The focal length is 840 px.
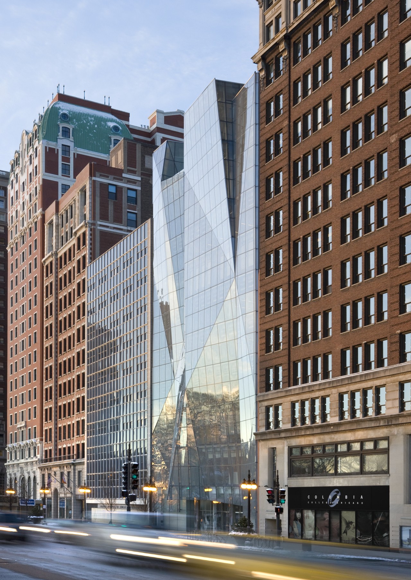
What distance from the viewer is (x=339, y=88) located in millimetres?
61156

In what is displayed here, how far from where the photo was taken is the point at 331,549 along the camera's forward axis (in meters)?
29.3

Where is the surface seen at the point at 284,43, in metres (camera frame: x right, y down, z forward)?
(6.40, -20.08, 68.88)

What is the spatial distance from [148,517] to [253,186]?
4402 cm

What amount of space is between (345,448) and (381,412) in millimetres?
4855

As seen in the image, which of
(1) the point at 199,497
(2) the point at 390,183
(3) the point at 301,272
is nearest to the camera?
(2) the point at 390,183

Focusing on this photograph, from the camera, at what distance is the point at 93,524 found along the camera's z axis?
1383 inches

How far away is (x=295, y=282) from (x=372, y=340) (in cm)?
1206

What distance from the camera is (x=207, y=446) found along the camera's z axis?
78125mm

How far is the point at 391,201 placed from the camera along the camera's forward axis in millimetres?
54219

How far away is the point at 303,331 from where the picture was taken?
6366 cm

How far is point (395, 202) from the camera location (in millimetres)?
53906

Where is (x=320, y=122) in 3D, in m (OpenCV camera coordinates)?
(8.72, -12.73, 64.12)

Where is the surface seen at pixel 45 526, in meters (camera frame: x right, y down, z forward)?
(-7.71, 11.38, 40.62)

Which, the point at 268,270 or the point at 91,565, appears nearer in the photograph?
the point at 91,565

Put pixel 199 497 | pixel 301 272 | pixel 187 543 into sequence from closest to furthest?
pixel 187 543, pixel 301 272, pixel 199 497

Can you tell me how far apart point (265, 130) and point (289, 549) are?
47080mm

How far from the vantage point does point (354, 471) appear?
5631 cm

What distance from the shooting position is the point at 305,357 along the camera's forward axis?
62938 millimetres

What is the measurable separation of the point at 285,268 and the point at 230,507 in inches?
883

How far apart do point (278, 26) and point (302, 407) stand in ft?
104

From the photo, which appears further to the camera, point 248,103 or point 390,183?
point 248,103
